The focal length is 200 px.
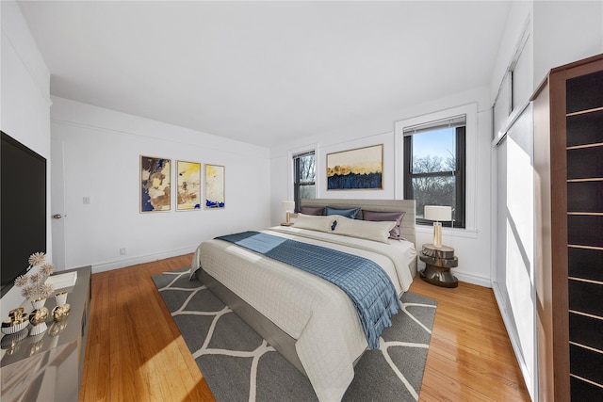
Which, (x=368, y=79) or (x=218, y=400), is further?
(x=368, y=79)

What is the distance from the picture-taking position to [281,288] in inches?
61.6

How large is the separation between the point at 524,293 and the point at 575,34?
150cm

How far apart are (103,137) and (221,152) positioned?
193 cm

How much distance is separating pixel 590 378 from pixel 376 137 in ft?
10.6

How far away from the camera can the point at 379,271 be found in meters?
1.81

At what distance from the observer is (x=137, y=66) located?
2148 millimetres

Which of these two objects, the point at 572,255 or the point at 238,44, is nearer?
the point at 572,255

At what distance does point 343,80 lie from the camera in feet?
8.08

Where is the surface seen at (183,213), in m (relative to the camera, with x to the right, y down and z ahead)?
(-2.36, 0.24, 4.06)

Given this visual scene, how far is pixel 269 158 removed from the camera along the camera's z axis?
221 inches

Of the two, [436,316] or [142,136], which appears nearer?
[436,316]

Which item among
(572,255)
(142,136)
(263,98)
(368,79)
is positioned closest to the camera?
(572,255)

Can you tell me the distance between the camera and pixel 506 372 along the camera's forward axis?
1.39 meters

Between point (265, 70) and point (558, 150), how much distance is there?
2.37 m

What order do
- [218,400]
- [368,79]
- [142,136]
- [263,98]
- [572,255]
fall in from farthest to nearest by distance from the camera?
[142,136]
[263,98]
[368,79]
[218,400]
[572,255]

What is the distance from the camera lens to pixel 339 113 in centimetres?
342

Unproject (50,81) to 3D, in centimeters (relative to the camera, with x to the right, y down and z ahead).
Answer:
(-299, -143, 242)

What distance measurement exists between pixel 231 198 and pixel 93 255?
96.7 inches

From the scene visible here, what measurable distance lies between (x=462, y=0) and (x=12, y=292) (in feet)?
12.5

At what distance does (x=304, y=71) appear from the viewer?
89.1 inches

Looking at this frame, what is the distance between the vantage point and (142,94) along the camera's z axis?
273cm

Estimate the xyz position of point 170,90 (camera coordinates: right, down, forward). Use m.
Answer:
(-1.71, -1.44, 2.65)
